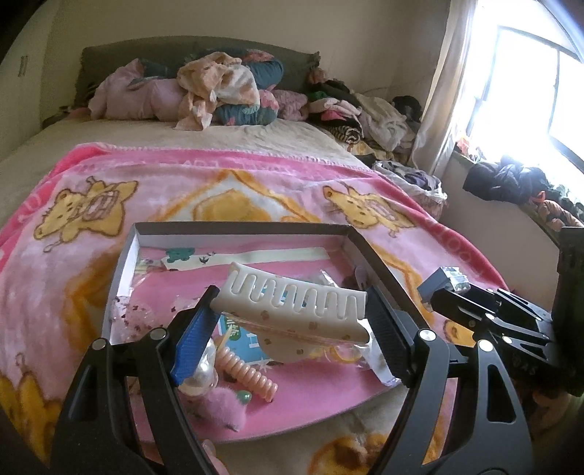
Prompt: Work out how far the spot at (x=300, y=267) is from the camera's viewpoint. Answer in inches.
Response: 11.2 inches

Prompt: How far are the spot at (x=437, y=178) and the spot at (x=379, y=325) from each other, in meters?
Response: 1.735 meters

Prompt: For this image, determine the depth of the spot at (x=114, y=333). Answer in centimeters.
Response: 12.4 centimeters

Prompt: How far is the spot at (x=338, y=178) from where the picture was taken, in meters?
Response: 0.615 meters

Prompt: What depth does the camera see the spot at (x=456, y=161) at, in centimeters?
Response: 139.2 centimeters

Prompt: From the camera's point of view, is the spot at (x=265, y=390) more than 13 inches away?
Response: no

